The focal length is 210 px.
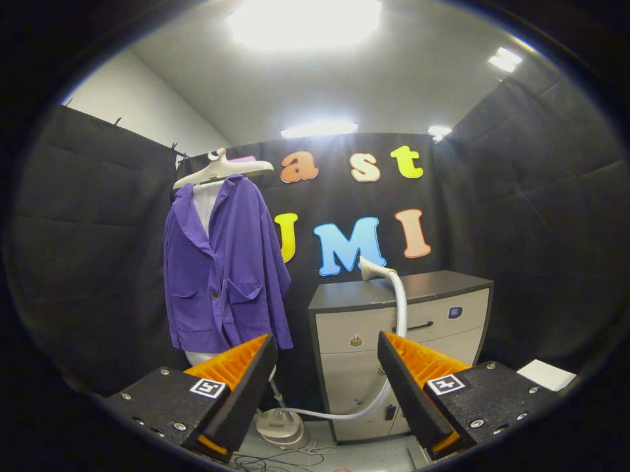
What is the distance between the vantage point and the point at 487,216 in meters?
0.719

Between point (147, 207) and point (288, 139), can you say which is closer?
point (147, 207)

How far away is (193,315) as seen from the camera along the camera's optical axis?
50.7 centimetres

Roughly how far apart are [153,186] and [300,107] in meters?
2.287

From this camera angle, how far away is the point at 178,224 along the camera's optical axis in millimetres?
534

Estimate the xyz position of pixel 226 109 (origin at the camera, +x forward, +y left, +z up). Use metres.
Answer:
(2.239, 1.222, 1.980)

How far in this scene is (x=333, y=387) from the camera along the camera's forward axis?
0.456 metres

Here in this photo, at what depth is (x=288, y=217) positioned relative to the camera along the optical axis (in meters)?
1.154

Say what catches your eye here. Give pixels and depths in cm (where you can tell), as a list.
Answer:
- purple jacket (223, 269): 51.8 cm
- white hanger (221, 168)
- white sheet (546, 374)
- dark handle (413, 326): 44.7 cm
- low cabinet (448, 285): 51.2 cm

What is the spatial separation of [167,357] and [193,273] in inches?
31.70

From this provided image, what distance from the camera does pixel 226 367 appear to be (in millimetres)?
90

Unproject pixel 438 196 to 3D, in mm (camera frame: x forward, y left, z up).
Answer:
(1037, -682, 257)

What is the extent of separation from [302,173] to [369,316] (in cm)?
100.1

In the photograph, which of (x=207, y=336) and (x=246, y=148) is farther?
(x=246, y=148)

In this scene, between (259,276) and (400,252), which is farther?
(400,252)

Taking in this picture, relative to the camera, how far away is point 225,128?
8.865 feet

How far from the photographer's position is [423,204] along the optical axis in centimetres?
106.0

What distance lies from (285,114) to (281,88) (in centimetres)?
57.8
